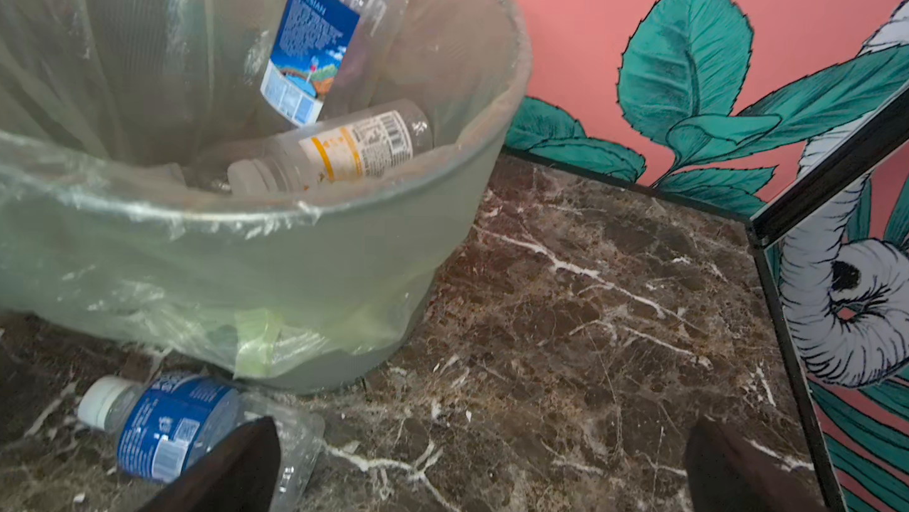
On the image's horizontal axis, does the blue-labelled bottle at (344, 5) fall left or right of the white cap at (98, 400)?
1. right 2. left
Answer:
1. right
Measured from the white cap at (98, 400), is the blue-labelled bottle up or down in the camera frame?
1. up 2. down
Answer:
1. up
Does a forward translation of 20 centimetres carry the gripper's fingertips past the point level with the white cap at (98, 400)?
1. Yes 2. No
Answer:
1. Yes
